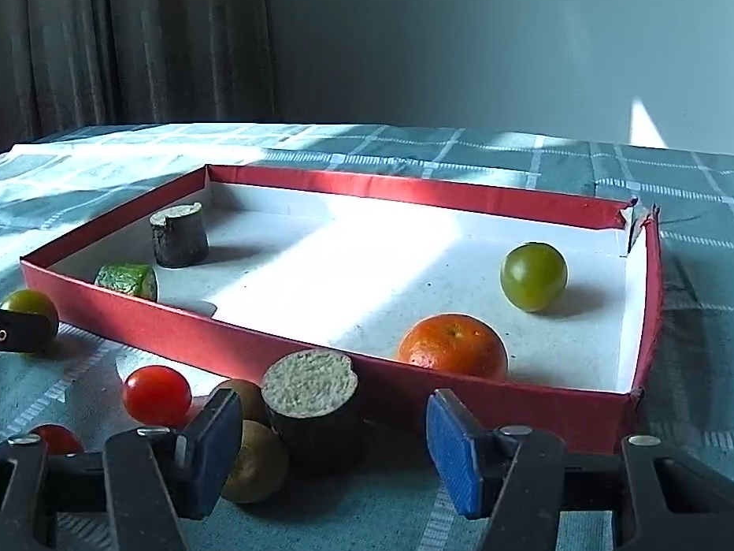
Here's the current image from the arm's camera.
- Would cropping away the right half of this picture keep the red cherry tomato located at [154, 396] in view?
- Yes
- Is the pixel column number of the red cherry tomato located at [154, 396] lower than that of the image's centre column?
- Yes
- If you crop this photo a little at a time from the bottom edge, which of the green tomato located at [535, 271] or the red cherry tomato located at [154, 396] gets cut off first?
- The red cherry tomato
